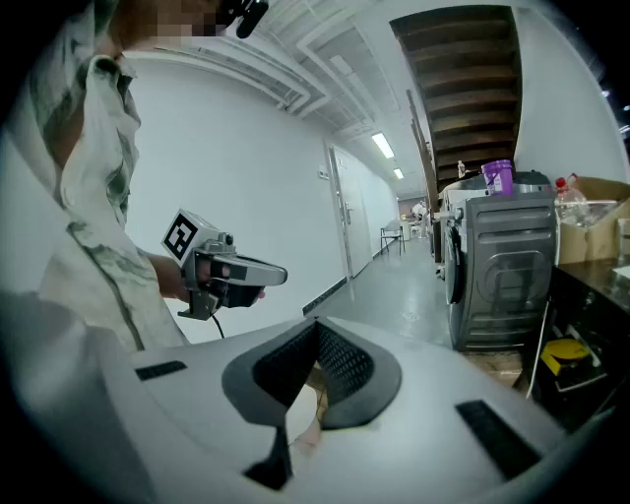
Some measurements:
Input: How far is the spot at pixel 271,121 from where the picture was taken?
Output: I'd estimate 1344 millimetres.
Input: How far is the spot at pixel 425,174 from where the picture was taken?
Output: I'd estimate 2056 millimetres.
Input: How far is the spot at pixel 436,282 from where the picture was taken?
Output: I'd estimate 1545 millimetres.
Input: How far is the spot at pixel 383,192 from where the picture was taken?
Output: I'd estimate 4266 millimetres.
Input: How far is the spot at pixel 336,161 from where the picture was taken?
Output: I'd estimate 2155 millimetres.
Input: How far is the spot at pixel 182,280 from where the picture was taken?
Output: I'd estimate 165 millimetres.
